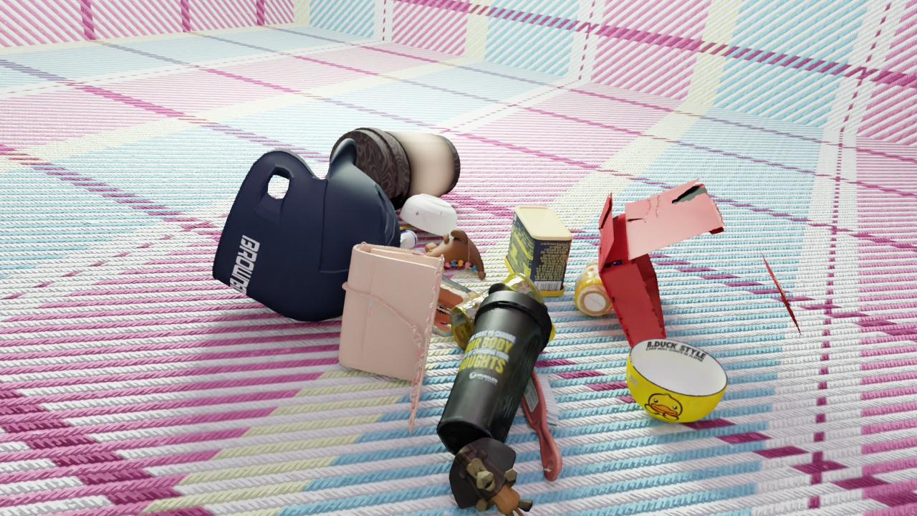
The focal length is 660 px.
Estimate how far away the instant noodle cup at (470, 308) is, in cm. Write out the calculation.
Edge pixels: (450, 327), (554, 327)
Physical size across the line of sight ≈ 14.3 cm
Size in pixels = 554 - 450 = 104 px
Depth = focal length · physical size / size in pixels = 660 · 14.3 / 104 = 90.8 cm
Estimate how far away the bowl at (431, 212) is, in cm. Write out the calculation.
Edge pixels: (402, 206), (456, 226)
Physical size across the line of sight ≈ 10.5 cm
Size in pixels = √((456 - 402)² + (226 - 206)²) = 58 px
Depth = focal length · physical size / size in pixels = 660 · 10.5 / 58 = 119.5 cm
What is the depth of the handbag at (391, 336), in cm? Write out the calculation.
Edge pixels: (442, 259), (410, 431)
Physical size across the line of sight ≈ 20.2 cm
Size in pixels = √((442 - 410)² + (431 - 259)²) = 175 px
Depth = focal length · physical size / size in pixels = 660 · 20.2 / 175 = 76.2 cm
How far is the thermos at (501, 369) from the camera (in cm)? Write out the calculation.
Edge pixels: (524, 293), (455, 454)
Physical size across the line of sight ≈ 20.3 cm
Size in pixels = √((524 - 455)² + (454 - 293)²) = 175 px
Depth = focal length · physical size / size in pixels = 660 · 20.3 / 175 = 76.6 cm
